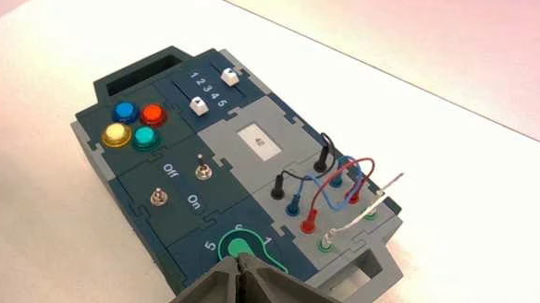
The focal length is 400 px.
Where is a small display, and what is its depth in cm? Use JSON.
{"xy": [260, 143], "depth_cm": 42.8}
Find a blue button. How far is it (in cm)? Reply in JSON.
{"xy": [125, 112], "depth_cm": 44.8}
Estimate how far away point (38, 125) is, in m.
0.57
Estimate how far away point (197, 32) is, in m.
0.67
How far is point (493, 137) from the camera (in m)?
0.54
